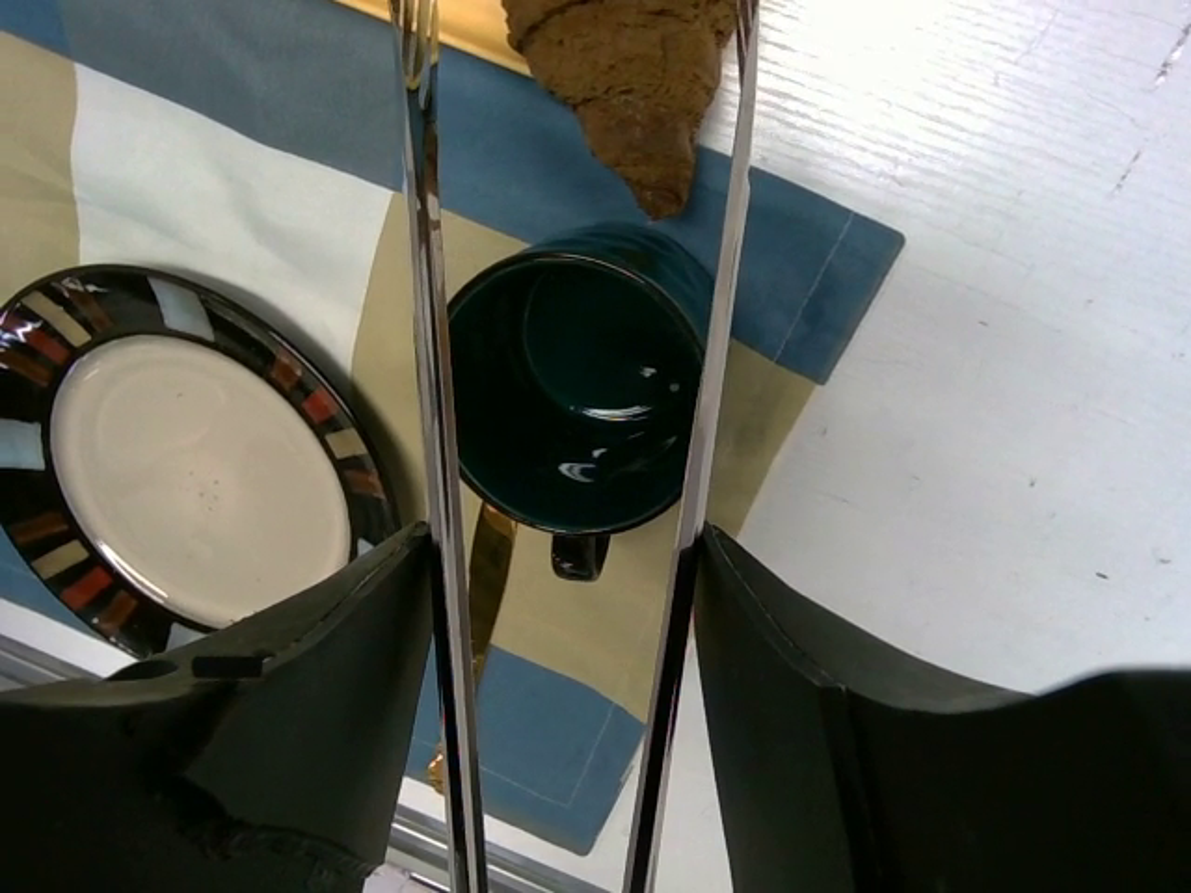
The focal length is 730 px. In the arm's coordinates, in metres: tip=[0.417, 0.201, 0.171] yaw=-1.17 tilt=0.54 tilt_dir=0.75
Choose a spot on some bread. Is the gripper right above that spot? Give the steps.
Bread: pixel (629, 64)
Spot straight below the gripper: (658, 361)
Offset right in the picture ≈ -0.009 m
Offset up in the picture ≈ 0.100 m
Picture right, in the arm's axes = (cos(yaw), sin(yaw)) = (cos(-1.17), sin(-1.17)) = (0.390, -0.921)
Picture up, in the arm's axes = (-sin(yaw), cos(yaw)) = (0.921, 0.390)
Move = offset right × picture right + offset up × picture up = -0.009 × (0.390, -0.921) + 0.100 × (0.921, 0.390) = (0.089, 0.047) m
Target = tip + move = (0.417, 0.201) + (0.089, 0.047) = (0.506, 0.248) m
Distance to move = √(0.089² + 0.047²) = 0.101 m
Lined up (within 0.02 m)? 0.101 ≥ 0.02, so no
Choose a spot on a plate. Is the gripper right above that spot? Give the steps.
Plate: pixel (192, 479)
Spot straight below the gripper: (658, 361)
Offset right in the picture ≈ -0.226 m
Offset up in the picture ≈ -0.072 m
Picture right, in the arm's axes = (cos(yaw), sin(yaw)) = (cos(-1.17), sin(-1.17)) = (0.390, -0.921)
Picture up, in the arm's axes = (-sin(yaw), cos(yaw)) = (0.921, 0.390)
Move = offset right × picture right + offset up × picture up = -0.226 × (0.390, -0.921) + (-0.072) × (0.921, 0.390) = (-0.154, 0.180) m
Target = tip + move = (0.417, 0.201) + (-0.154, 0.180) = (0.263, 0.381) m
Distance to move = √((-0.154)² + 0.180²) = 0.237 m
Lined up (within 0.02 m)? 0.237 ≥ 0.02, so no
